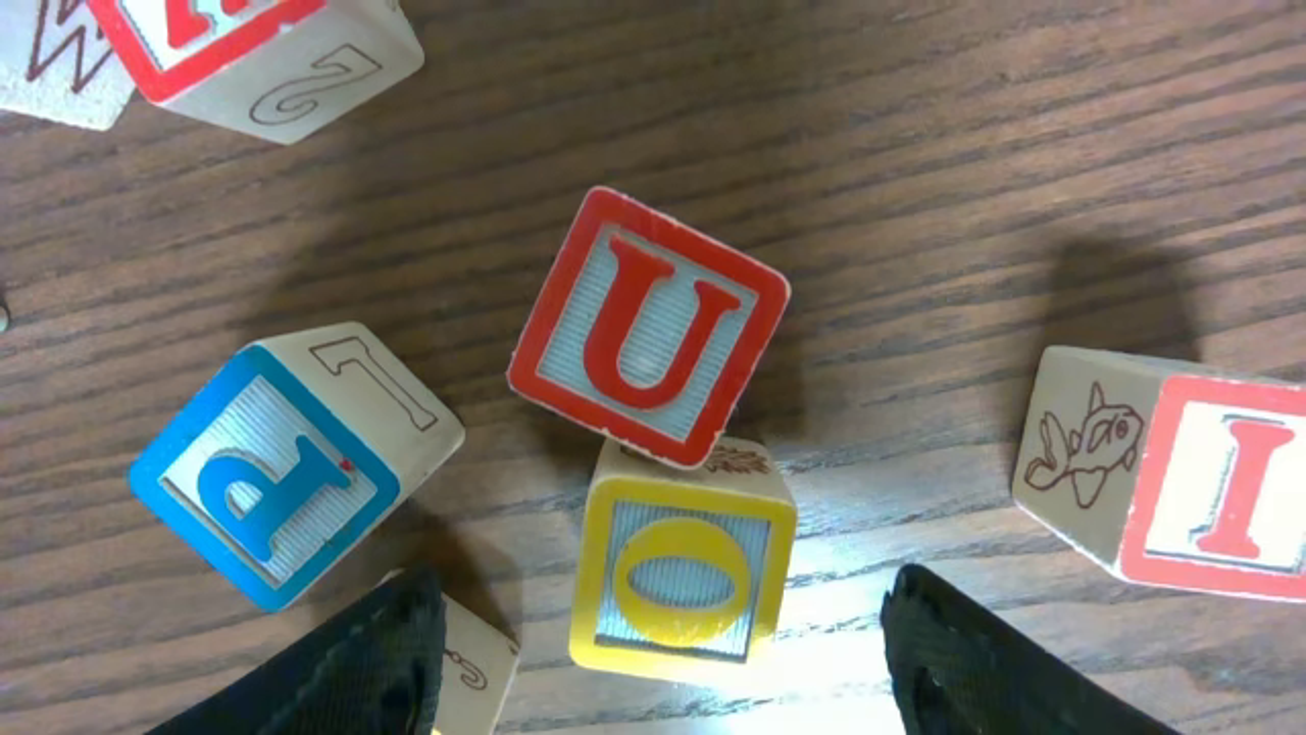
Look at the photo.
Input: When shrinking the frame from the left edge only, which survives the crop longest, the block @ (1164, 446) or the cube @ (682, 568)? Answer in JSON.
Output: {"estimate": "the block"}
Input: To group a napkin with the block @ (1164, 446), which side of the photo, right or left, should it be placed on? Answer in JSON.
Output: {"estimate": "right"}
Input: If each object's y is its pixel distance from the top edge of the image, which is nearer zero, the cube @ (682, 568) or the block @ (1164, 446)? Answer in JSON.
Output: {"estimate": "the block"}
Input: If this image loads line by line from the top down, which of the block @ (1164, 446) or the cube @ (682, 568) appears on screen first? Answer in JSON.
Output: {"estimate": "the block"}
